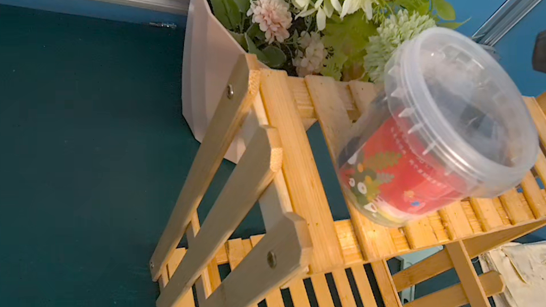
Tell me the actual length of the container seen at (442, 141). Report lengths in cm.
8.0
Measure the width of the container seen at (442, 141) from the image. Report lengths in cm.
5.4
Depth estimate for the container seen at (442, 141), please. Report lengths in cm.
12.7
